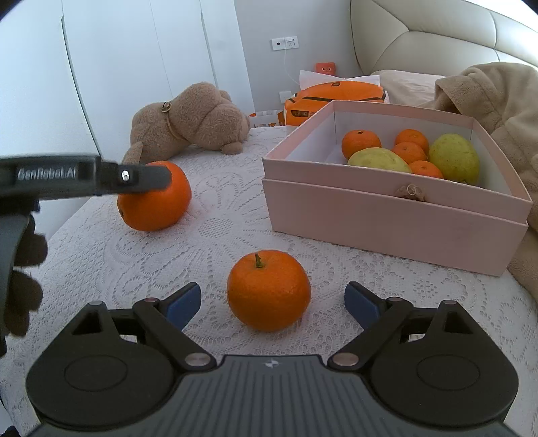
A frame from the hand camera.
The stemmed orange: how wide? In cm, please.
about 4.7cm
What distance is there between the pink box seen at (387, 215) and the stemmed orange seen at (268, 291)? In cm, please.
about 9.3cm
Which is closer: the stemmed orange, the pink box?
the stemmed orange
